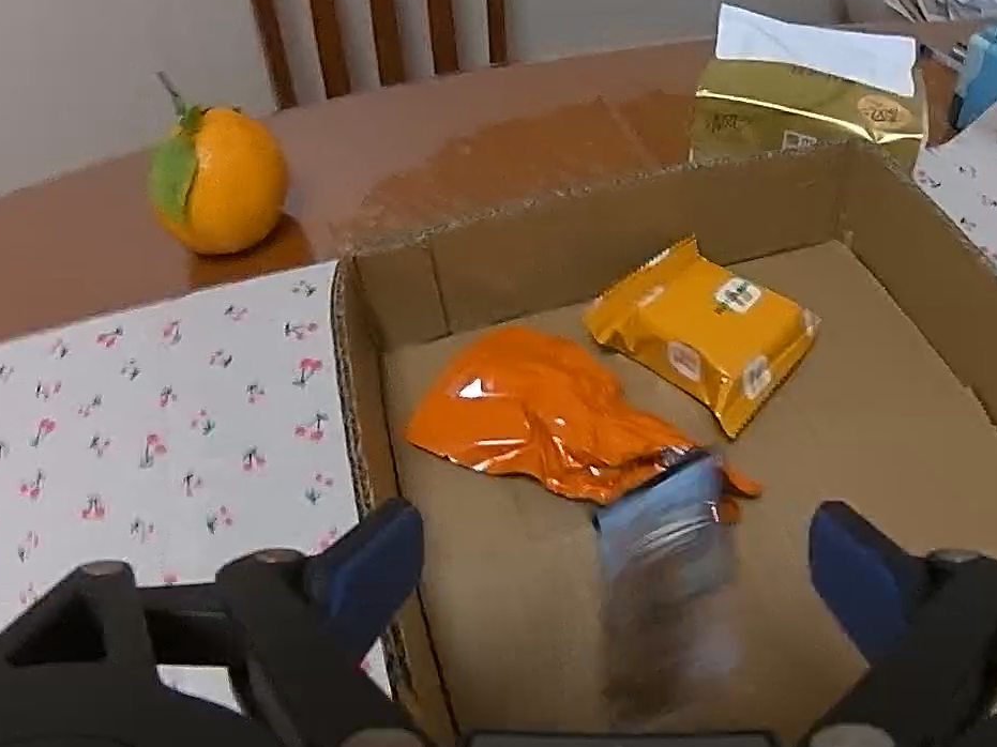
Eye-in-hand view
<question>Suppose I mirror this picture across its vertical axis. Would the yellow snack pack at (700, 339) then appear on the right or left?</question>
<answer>left</answer>
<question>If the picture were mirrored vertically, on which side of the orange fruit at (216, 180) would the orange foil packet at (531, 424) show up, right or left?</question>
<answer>right</answer>
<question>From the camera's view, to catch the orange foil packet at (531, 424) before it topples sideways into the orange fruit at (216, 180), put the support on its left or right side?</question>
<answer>left</answer>
